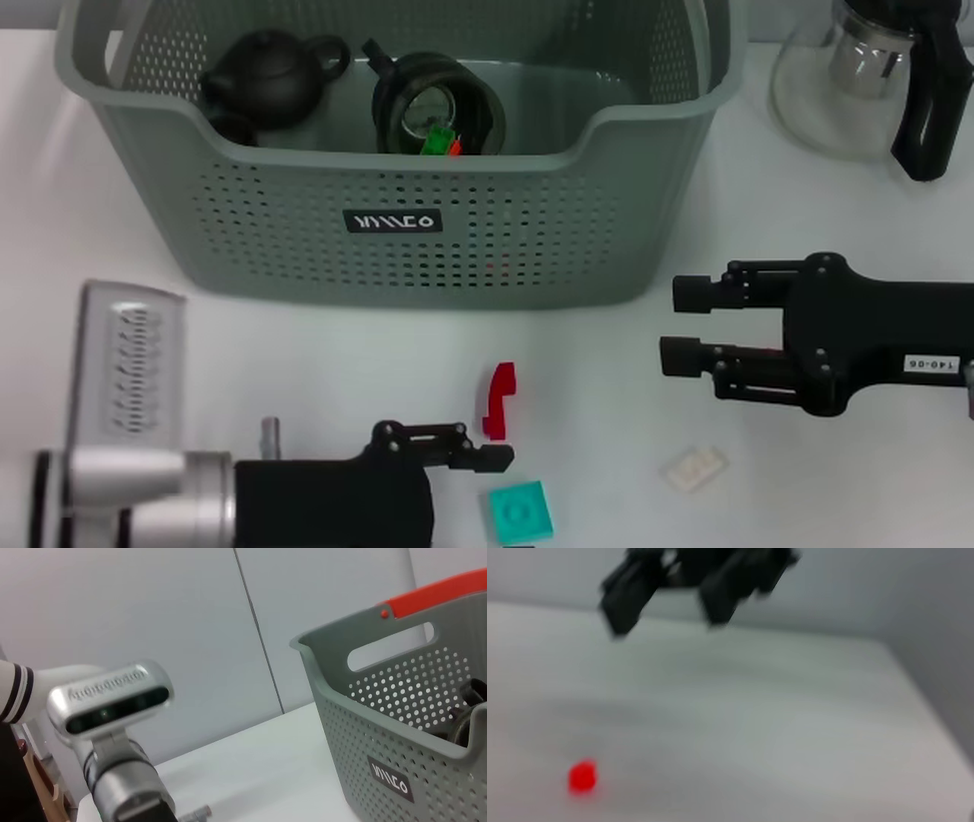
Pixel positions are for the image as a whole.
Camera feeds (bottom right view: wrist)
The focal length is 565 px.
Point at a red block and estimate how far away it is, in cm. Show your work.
Position in the image: (582, 776)
Edge pixels: (582, 760), (582, 796)
Size in pixels = 796 − 760 = 36 px
Physical size ≈ 2.3 cm
Depth = focal length × physical size ÷ size in pixels = 565 × 2.3 ÷ 36 = 36.1 cm
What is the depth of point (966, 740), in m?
0.817
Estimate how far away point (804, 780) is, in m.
0.406
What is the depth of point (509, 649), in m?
0.653
